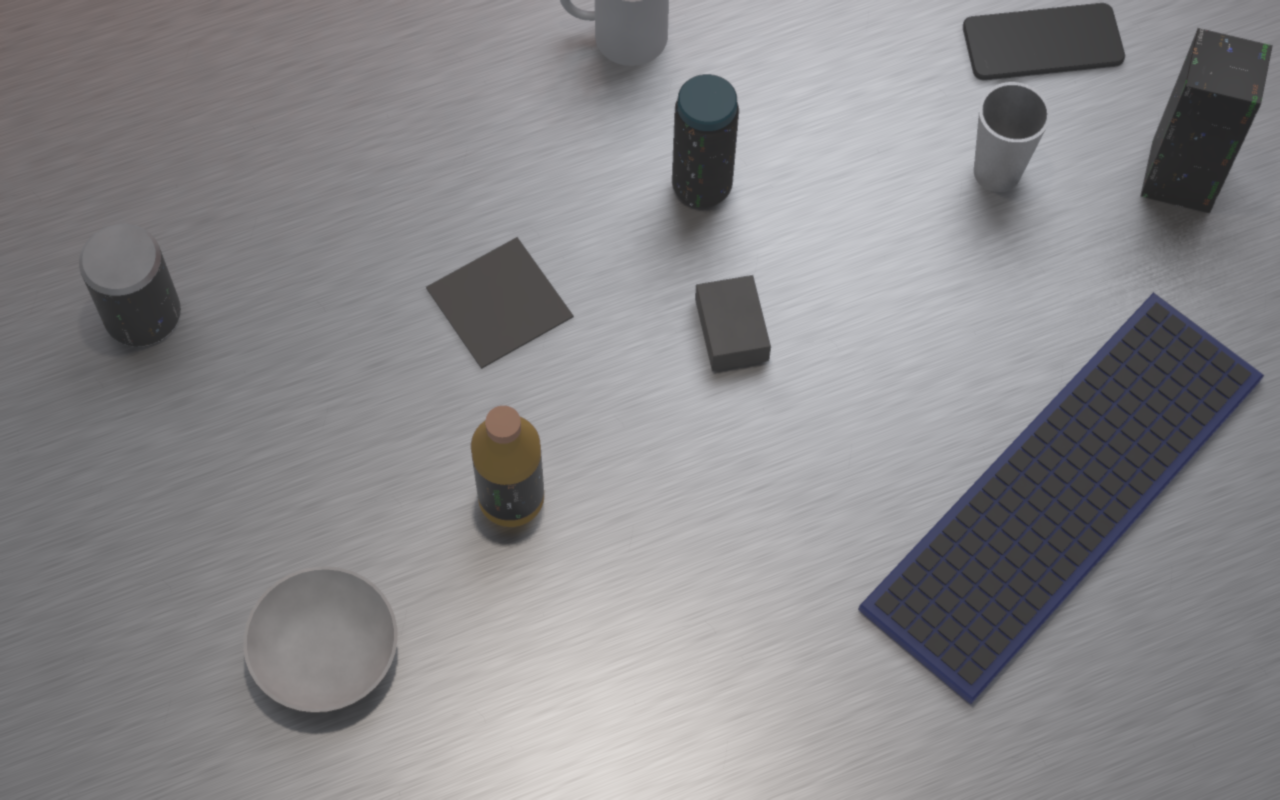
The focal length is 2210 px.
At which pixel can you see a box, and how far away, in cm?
[732,322], 206.9 cm

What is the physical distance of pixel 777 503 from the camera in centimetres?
202.3

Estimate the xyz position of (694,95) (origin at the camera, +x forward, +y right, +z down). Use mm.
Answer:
(2036, 50, -280)

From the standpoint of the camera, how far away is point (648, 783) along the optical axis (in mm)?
1908

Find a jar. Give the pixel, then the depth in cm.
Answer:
(704, 140), 204.4 cm

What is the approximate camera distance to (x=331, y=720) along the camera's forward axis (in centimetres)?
193.0

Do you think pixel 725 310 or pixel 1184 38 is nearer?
pixel 725 310

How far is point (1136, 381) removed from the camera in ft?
6.78

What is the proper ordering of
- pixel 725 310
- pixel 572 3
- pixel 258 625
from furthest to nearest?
pixel 572 3, pixel 725 310, pixel 258 625

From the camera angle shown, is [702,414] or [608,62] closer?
[702,414]

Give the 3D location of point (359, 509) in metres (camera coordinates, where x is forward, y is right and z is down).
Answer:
(2.017, -0.256, 0.100)

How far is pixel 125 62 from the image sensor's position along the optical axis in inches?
87.69

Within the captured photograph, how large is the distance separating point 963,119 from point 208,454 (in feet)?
2.66

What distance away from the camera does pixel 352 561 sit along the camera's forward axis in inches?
78.54

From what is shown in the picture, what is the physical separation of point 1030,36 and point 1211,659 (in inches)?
26.35

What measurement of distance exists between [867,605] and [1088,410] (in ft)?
0.94

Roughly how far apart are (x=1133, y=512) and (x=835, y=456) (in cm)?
27.4

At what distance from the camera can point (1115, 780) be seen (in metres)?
1.91

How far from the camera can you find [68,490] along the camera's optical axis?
202.3 cm
